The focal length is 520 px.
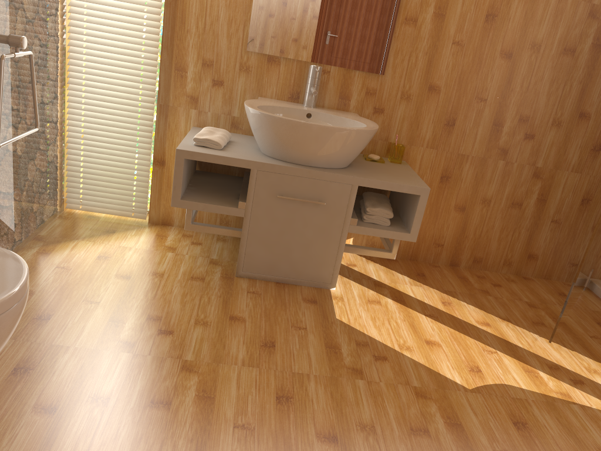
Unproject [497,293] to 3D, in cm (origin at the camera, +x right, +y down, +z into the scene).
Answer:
(106, 37, 281)

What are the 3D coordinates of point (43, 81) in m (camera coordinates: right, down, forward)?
(-1.15, -0.64, 2.32)

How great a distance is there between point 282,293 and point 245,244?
0.28m

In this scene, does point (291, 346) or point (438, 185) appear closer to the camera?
point (291, 346)

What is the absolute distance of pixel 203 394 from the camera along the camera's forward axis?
1.68m

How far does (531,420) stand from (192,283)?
1457 mm

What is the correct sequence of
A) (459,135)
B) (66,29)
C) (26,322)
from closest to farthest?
1. (26,322)
2. (66,29)
3. (459,135)

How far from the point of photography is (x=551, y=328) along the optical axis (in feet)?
8.30

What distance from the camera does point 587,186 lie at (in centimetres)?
291

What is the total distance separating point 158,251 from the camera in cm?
257

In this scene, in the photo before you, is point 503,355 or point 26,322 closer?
point 26,322

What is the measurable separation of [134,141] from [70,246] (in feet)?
2.05

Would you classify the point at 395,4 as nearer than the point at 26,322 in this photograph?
No

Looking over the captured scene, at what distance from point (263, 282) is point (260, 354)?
57cm

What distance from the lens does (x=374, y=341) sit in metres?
2.15

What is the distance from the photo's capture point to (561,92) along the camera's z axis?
2.71m

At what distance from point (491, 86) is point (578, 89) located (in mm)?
465

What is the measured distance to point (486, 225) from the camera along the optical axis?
2.96m

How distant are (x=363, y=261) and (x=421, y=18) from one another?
4.20ft

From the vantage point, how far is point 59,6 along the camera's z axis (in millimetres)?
2376

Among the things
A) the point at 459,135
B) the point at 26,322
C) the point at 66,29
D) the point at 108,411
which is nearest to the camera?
the point at 108,411

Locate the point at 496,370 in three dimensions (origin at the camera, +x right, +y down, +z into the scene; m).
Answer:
(0.79, 0.59, 2.10)

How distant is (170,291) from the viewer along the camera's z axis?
223 cm
